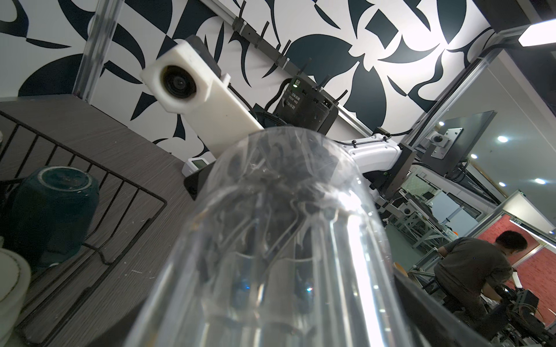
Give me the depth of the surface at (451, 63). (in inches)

roughly 26.1 inches

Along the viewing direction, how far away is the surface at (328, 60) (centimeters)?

roughly 64.5 centimeters

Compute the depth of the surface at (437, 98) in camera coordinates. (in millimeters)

roughly 703 millimeters

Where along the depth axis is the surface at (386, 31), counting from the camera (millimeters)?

roughly 623 millimeters

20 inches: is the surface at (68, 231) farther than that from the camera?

no

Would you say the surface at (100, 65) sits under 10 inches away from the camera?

no

